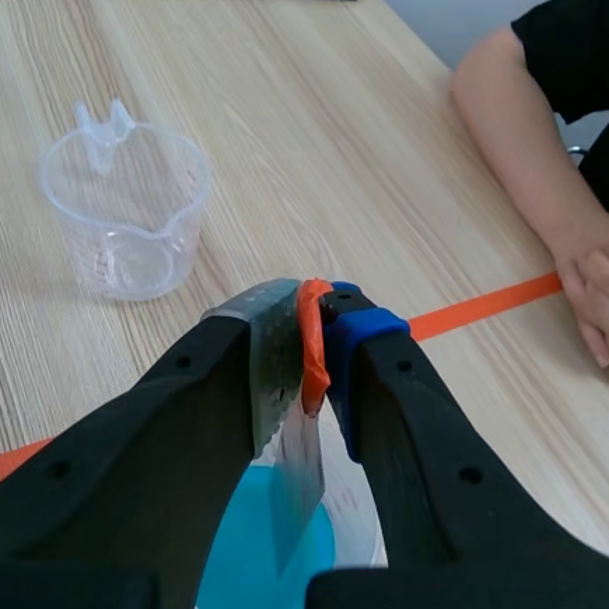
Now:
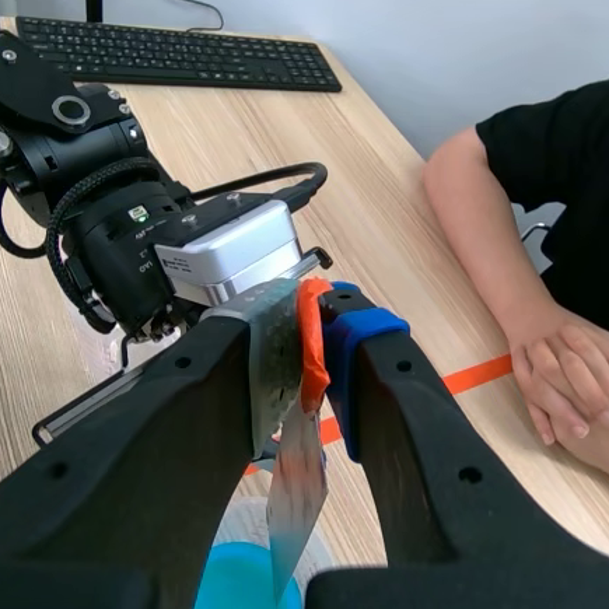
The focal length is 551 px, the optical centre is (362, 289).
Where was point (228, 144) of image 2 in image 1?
[235, 49]
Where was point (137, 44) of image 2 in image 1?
out of view
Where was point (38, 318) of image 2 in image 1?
[23, 225]
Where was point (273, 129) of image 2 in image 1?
[284, 35]
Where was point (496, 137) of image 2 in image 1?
[535, 33]
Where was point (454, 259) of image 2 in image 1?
[488, 173]
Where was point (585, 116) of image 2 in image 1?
out of view
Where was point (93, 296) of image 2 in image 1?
moved
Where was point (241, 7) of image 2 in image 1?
out of view
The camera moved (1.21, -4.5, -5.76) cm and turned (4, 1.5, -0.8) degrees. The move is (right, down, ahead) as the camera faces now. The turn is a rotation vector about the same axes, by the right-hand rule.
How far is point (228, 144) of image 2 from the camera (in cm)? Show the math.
Same point in image 1: (235, 49)
Lens distortion: small
With the camera's turn undone = (235, 49) rotated by (-4, -1.5, 0.8) degrees = (226, 90)
Shift in y = 90 - 144 = -54 px
Pixels from centre = 90 - 289 = -199 px
Depth = (focal length * move down - pixels from centre * move ahead) / shift = (551 * (-4.5) - (-199) * (-5.76)) / (-54) = (-2479.5 - 1146.24) / (-54) = -3625.74 / (-54) = 67.1 cm
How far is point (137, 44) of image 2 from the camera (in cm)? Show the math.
Same point in image 1: out of view, so can't triangulate
Depth by eye: about 71.5 cm
